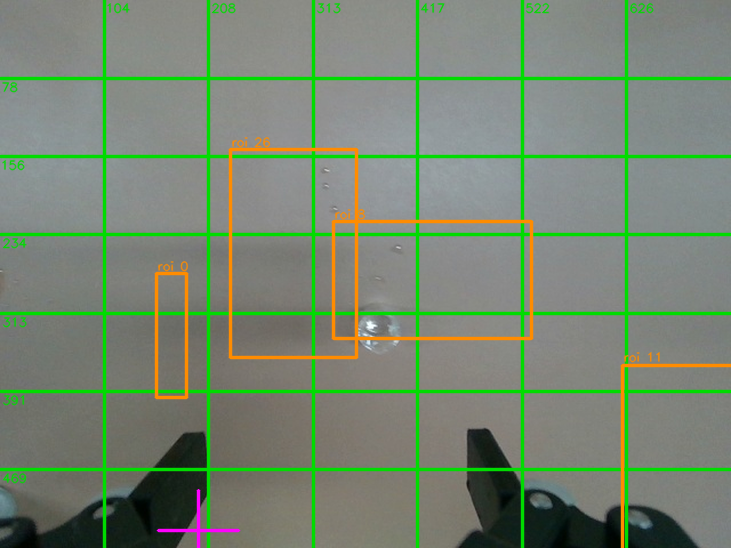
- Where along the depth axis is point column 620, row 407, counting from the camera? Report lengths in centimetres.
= 62.0
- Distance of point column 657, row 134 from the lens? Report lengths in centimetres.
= 55.7
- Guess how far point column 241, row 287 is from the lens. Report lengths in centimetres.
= 58.1
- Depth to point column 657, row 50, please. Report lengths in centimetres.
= 54.0
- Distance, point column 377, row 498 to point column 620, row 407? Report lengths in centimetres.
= 37.0
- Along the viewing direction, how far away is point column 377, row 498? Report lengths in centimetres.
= 63.7
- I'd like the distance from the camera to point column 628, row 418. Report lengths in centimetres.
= 62.3
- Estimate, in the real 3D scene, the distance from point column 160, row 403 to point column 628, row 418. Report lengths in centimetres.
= 65.8
